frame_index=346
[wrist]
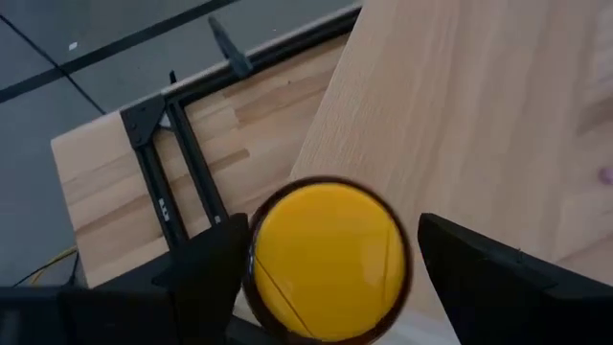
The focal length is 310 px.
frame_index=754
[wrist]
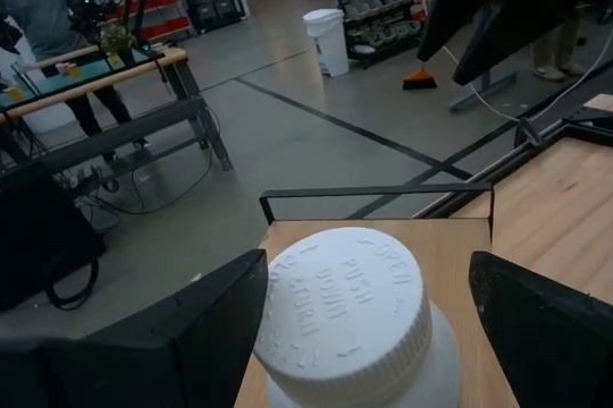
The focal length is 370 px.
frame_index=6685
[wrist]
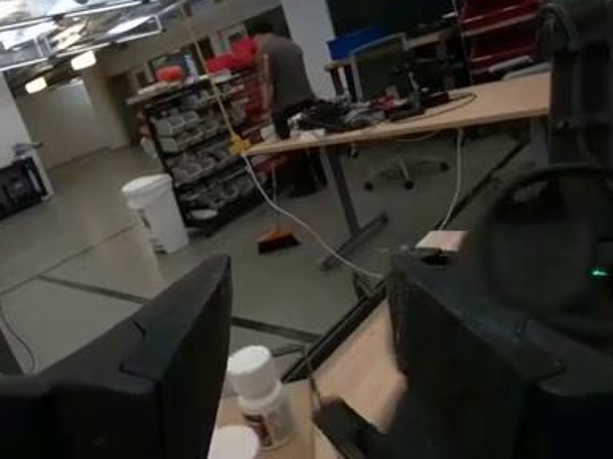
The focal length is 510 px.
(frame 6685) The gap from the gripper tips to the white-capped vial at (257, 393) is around 28 centimeters.
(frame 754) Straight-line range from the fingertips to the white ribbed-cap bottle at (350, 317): 2 centimeters.
